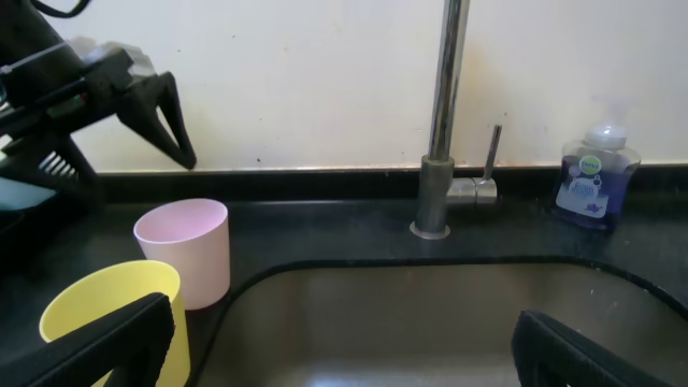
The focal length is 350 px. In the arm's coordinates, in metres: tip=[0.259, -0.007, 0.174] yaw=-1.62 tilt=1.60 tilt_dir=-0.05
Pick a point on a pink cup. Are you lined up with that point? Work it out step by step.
Pink cup: pixel (185, 249)
Spot straight below the gripper: below the picture
Error right in the picture ≈ -0.137 m
Error up in the picture ≈ 0.165 m
Picture right, in the arm's axes = (cos(yaw), sin(yaw)) = (cos(-1.62), sin(-1.62)) = (-0.049, -0.999)
Picture up, in the arm's axes = (-sin(yaw), cos(yaw)) = (0.999, -0.049)
Move = error right × picture right + error up × picture up = -0.137 × (-0.049, -0.999) + 0.165 × (0.999, -0.049) = (0.172, 0.129) m
Target = tip + move = (0.259, -0.007) + (0.172, 0.129) = (0.431, 0.122) m
Length of the move = √(0.172² + 0.129²) = 0.215 m
Lined up (within 0.02 m)? 0.215 ≥ 0.02, so no
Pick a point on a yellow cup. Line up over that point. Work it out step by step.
Yellow cup: pixel (118, 288)
Spot straight below the gripper: below the picture
Error right in the picture ≈ -0.170 m
Error up in the picture ≈ 0.124 m
Picture right, in the arm's axes = (cos(yaw), sin(yaw)) = (cos(-1.62), sin(-1.62)) = (-0.049, -0.999)
Picture up, in the arm's axes = (-sin(yaw), cos(yaw)) = (0.999, -0.049)
Move = error right × picture right + error up × picture up = -0.170 × (-0.049, -0.999) + 0.124 × (0.999, -0.049) = (0.132, 0.164) m
Target = tip + move = (0.259, -0.007) + (0.132, 0.164) = (0.391, 0.157) m
Length of the move = √(0.132² + 0.164²) = 0.211 m
Lined up before moving (within 0.02 m)? 0.211 ≥ 0.02, so no
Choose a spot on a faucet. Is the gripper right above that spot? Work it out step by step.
Faucet: pixel (441, 128)
Spot straight below the gripper: below the picture
Error right in the picture ≈ 0.101 m
Error up in the picture ≈ 0.307 m
Picture right, in the arm's axes = (cos(yaw), sin(yaw)) = (cos(-1.62), sin(-1.62)) = (-0.049, -0.999)
Picture up, in the arm's axes = (-sin(yaw), cos(yaw)) = (0.999, -0.049)
Move = error right × picture right + error up × picture up = 0.101 × (-0.049, -0.999) + 0.307 × (0.999, -0.049) = (0.302, -0.116) m
Target = tip + move = (0.259, -0.007) + (0.302, -0.116) = (0.561, -0.123) m
Length of the move = √(0.302² + (-0.116)²) = 0.324 m
Lined up (within 0.02 m)? 0.324 ≥ 0.02, so no
